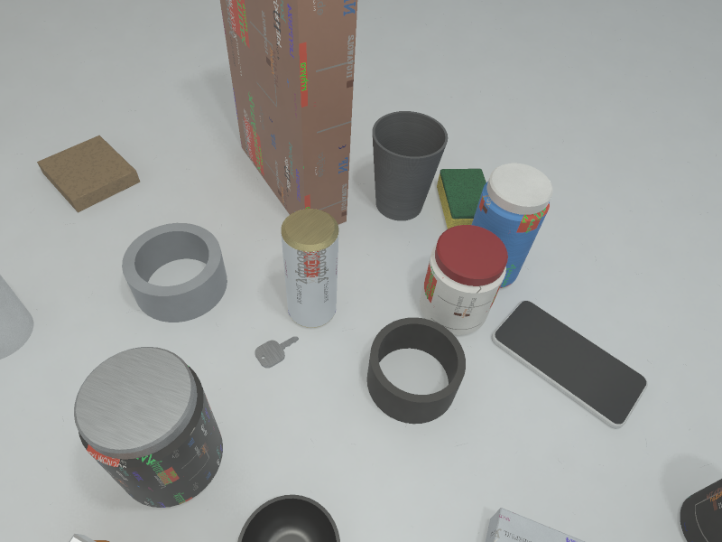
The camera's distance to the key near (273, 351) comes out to 55.0cm.
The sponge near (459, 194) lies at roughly 67.3cm from the camera.
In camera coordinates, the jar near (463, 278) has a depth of 50.3cm.
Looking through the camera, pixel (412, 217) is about 68.3cm away.
